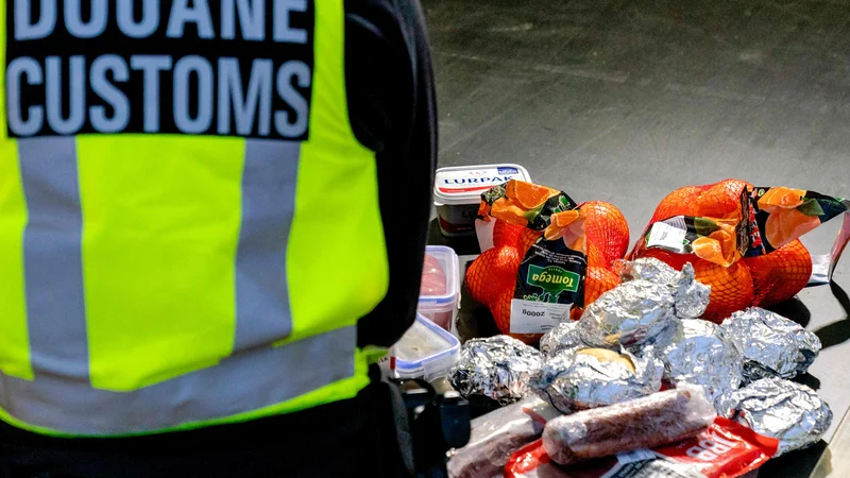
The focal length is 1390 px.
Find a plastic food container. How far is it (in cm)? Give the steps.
Pixel: (468, 193)
Edges: (438, 217), (519, 165)
Size in the image = √((519 - 438)² + (217 - 165)²) = 96 px
True size ≈ 14.4 cm
Distance from the camera = focal length × true size / size in the image = 1390 × 14.4 / 96 = 208.5 cm
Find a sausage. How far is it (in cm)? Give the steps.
Pixel: (628, 426)
Edges: (543, 445), (713, 407)
Size in the image = √((713 - 543)² + (445 - 407)²) = 174 px
True size ≈ 20.0 cm
Distance from the camera = focal length × true size / size in the image = 1390 × 20.0 / 174 = 159.8 cm
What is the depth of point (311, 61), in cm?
120.7
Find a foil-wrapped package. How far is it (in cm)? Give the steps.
Pixel: (596, 378)
Edges: (531, 382), (661, 373)
Size in the image = √((661 - 531)² + (382 - 373)²) = 130 px
True size ≈ 15.4 cm
Distance from the camera = focal length × true size / size in the image = 1390 × 15.4 / 130 = 164.7 cm
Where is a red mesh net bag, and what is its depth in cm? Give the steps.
Pixel: (551, 240)
Edges: (466, 287), (624, 217)
Size in the image = √((624 - 466)² + (287 - 217)²) = 173 px
True size ≈ 23.1 cm
Distance from the camera = focal length × true size / size in the image = 1390 × 23.1 / 173 = 185.6 cm
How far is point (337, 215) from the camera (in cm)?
124.6
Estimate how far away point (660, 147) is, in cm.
236.2
